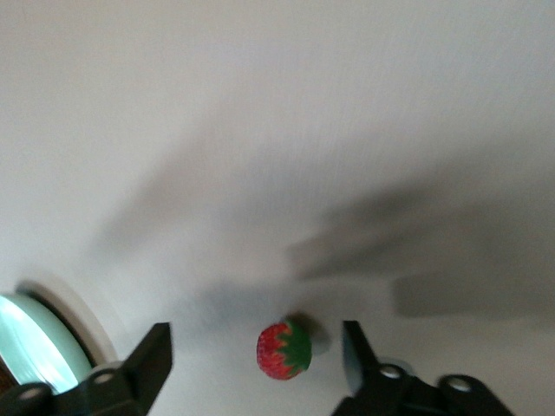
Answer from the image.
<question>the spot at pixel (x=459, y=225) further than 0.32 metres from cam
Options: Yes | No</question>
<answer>No</answer>
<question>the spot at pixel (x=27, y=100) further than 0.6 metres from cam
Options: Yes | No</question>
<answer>No</answer>
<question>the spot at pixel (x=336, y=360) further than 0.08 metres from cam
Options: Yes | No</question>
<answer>Yes</answer>
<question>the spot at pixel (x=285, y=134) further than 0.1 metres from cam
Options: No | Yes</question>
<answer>Yes</answer>
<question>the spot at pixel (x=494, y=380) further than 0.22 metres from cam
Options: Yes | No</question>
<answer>No</answer>
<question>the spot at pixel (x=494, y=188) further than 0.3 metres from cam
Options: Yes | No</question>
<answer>No</answer>
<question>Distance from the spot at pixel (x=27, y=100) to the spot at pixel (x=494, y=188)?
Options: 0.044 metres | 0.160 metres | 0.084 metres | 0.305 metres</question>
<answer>0.305 metres</answer>
